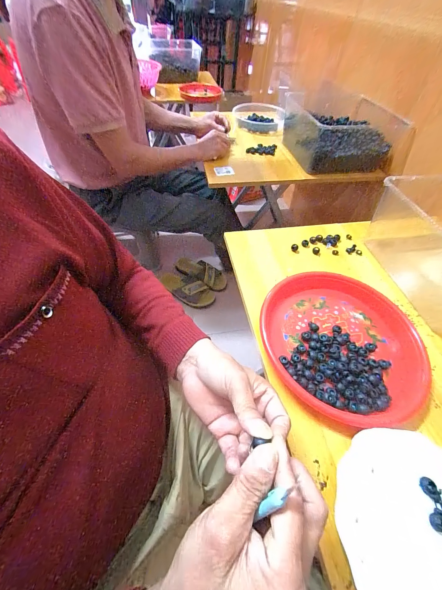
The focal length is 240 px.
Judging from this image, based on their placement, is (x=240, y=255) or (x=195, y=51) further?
(x=195, y=51)

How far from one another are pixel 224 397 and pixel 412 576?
0.822 feet

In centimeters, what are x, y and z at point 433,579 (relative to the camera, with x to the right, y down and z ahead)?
(21.4, 28.4, 25.9)

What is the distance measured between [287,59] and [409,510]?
287.4cm

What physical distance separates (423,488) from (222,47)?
2597 mm

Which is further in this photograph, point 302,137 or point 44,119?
point 302,137

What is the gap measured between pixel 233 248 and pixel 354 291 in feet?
0.905

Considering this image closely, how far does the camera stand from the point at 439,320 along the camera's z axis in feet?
1.456

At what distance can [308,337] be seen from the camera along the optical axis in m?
0.397

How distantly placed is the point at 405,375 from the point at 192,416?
1.064ft

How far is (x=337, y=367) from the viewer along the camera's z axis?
0.362 meters

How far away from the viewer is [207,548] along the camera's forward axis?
0.531ft

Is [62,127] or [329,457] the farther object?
[62,127]

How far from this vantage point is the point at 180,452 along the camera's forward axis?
0.339 m

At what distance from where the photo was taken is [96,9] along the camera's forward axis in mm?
452

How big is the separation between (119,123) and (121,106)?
0.037m

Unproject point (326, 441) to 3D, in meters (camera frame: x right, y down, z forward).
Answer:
(0.139, 0.189, 0.325)

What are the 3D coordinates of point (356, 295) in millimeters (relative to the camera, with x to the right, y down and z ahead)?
(255, -2, 450)

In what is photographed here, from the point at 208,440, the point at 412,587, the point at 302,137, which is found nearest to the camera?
the point at 412,587

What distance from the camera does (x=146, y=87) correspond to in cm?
105.4

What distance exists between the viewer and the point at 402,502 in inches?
11.50

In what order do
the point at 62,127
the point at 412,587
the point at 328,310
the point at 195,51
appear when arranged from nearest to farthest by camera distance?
the point at 412,587
the point at 328,310
the point at 62,127
the point at 195,51

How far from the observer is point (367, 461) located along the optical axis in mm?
306
